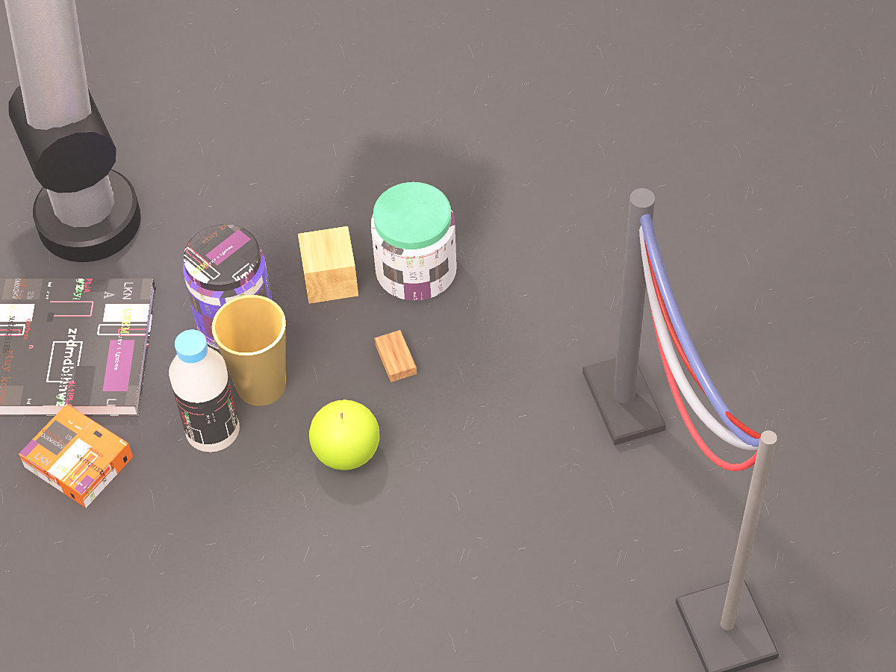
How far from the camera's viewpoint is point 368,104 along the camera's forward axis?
2112 millimetres

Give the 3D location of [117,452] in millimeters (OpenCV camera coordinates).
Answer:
(-329, 116, 1821)

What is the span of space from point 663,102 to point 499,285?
320mm

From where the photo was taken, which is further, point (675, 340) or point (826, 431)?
point (826, 431)

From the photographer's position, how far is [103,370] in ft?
6.20

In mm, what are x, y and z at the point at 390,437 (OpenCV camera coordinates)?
(-58, 103, 1856)

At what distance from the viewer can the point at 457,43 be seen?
7.098ft

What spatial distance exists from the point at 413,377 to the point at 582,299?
0.20 meters

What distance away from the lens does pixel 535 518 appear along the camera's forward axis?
5.899ft

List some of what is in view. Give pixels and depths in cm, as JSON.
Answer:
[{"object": "bottle", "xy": [203, 393], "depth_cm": 176.5}, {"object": "box", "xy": [76, 455], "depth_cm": 182.1}]

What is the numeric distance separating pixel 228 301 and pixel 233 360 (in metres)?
0.07

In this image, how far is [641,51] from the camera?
7.045 feet

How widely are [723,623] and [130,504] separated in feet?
1.95

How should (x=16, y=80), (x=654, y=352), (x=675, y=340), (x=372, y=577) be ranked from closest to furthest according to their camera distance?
(x=675, y=340) < (x=372, y=577) < (x=654, y=352) < (x=16, y=80)

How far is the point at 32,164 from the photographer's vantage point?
6.114 feet

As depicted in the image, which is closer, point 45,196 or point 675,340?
point 675,340

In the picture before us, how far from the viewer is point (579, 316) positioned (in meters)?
1.93

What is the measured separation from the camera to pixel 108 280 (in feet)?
6.41
